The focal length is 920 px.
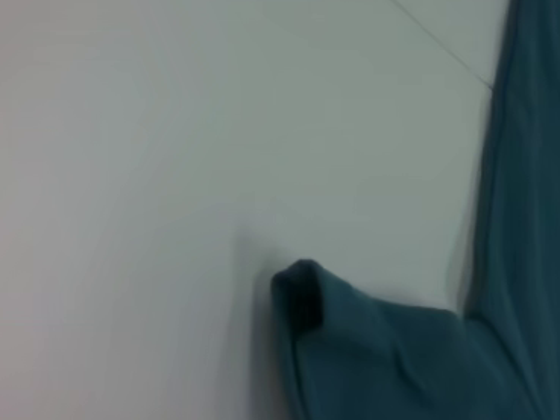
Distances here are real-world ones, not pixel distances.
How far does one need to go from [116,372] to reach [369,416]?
0.230ft

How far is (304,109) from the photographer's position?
27.1cm

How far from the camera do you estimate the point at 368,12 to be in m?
0.320

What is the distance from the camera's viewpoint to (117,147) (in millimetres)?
216

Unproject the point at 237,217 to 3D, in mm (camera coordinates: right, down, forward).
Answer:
(-11, 2, 232)

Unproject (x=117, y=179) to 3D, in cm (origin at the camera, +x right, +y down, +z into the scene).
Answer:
(-3.7, -0.7, 21.1)

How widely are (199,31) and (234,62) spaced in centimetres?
1.3

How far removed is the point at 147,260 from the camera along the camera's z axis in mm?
208

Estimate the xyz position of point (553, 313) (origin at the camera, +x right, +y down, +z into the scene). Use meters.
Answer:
(0.089, 0.034, 0.300)

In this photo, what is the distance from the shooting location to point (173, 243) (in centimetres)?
21.5

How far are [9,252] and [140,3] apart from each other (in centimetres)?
8.7

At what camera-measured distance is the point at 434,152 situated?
12.13 inches

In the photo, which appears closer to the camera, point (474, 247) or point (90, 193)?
point (90, 193)

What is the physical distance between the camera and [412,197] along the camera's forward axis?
28.7 cm

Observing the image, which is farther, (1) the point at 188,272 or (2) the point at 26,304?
(1) the point at 188,272

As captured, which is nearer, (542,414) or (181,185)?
(181,185)

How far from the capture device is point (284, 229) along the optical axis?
9.51 inches

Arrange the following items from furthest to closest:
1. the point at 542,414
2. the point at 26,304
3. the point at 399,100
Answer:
the point at 399,100 > the point at 542,414 > the point at 26,304

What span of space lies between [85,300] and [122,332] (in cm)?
1.0

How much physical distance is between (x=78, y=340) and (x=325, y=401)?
0.065 m

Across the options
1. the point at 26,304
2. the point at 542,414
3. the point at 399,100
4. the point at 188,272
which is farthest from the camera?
the point at 399,100

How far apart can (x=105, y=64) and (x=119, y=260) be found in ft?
0.171

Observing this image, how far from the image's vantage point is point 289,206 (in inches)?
9.73
